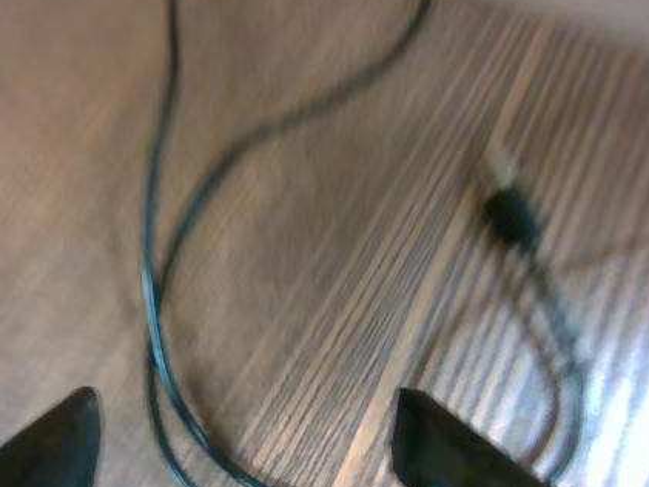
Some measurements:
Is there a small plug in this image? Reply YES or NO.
YES.
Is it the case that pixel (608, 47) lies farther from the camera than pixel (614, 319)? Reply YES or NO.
YES.
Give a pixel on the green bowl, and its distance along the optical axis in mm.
This photo doesn't show any green bowl.
